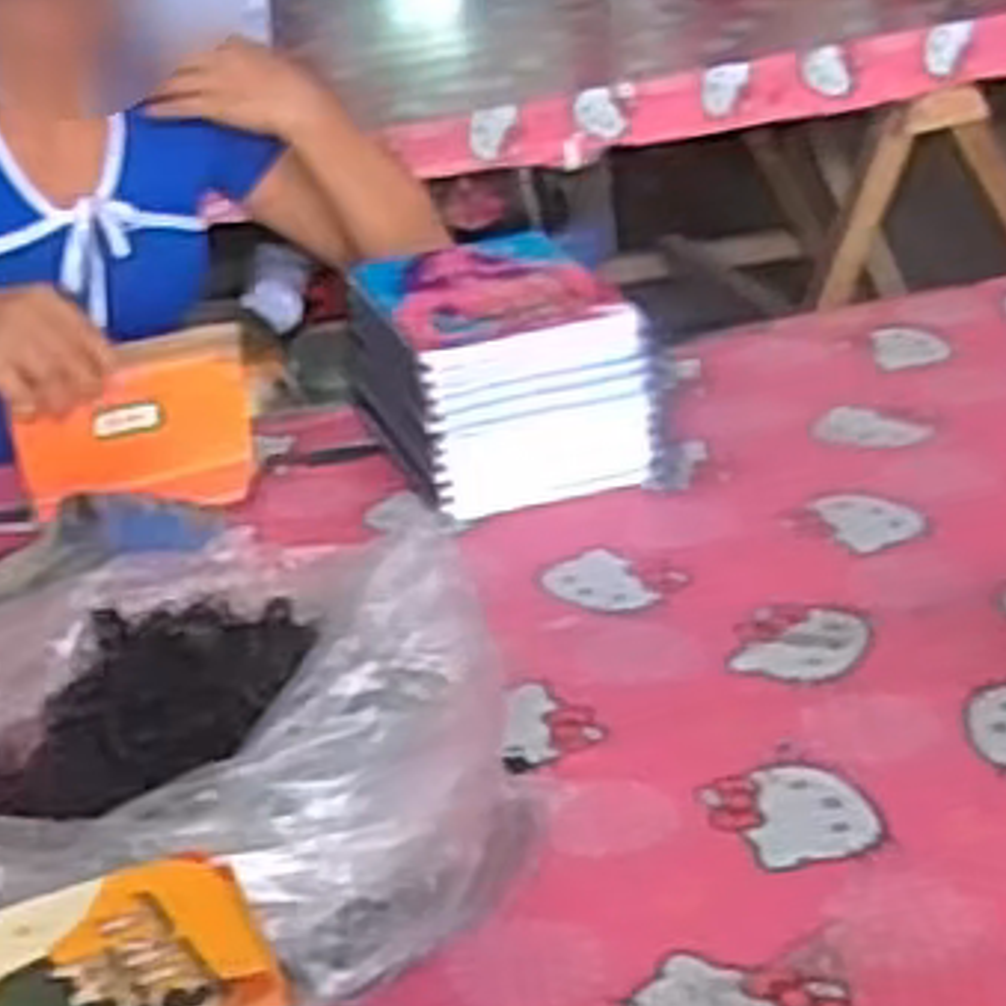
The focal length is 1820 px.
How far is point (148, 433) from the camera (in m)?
1.211
